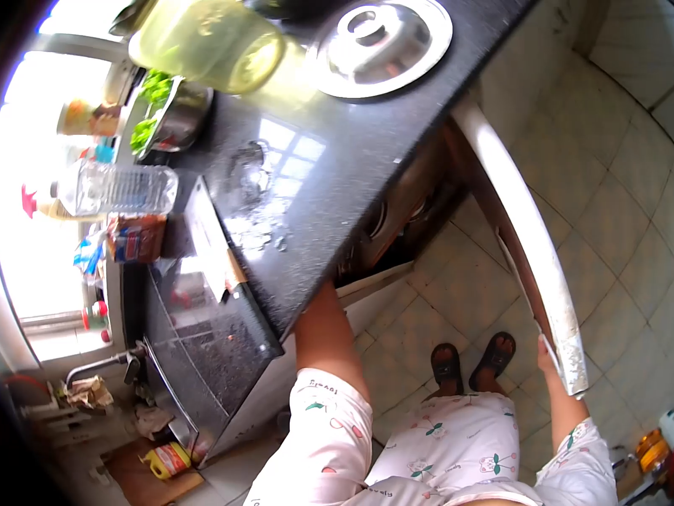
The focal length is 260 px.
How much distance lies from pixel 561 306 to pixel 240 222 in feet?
1.133

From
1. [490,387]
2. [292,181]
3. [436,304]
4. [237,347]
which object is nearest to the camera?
[292,181]

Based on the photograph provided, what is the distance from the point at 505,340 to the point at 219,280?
936mm

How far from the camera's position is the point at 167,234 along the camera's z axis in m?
0.440

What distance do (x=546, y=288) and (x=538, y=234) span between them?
4.9 cm

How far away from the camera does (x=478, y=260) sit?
2.686 ft

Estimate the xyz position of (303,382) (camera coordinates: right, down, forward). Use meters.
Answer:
(-0.047, 0.165, 0.302)

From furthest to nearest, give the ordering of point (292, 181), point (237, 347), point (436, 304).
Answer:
point (436, 304) → point (237, 347) → point (292, 181)

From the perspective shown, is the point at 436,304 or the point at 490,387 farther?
the point at 436,304

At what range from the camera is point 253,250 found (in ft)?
0.942

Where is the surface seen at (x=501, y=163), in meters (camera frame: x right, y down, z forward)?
(0.137, -0.076, 0.177)

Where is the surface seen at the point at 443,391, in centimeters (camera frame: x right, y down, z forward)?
(40.2, 55.6, 85.4)

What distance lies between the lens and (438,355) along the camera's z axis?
88.8cm

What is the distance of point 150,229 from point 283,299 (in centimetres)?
33.7

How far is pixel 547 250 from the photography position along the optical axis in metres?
0.161

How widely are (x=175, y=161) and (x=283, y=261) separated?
1.242 ft

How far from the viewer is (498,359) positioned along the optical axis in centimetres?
74.2

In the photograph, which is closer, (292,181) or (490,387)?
(292,181)

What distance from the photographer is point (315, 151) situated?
23.4 centimetres

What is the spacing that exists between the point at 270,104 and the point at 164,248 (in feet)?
1.232

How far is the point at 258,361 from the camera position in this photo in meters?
0.303

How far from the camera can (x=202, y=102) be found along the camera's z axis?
0.323 metres
